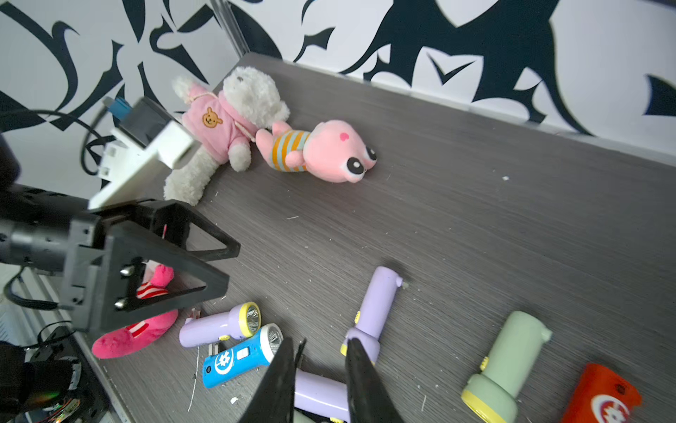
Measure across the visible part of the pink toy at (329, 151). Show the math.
Actual span: about 20.2 cm
Edges: (260, 151), (373, 151)
Apparent span = 373 - 260 = 113 px
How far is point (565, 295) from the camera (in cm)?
30.1
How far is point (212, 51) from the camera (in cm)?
67.2
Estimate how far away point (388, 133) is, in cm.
46.9
